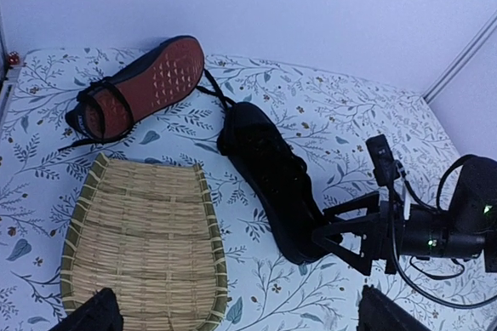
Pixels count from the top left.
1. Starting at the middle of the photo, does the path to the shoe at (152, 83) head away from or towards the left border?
towards
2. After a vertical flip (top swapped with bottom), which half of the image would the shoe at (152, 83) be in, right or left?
left
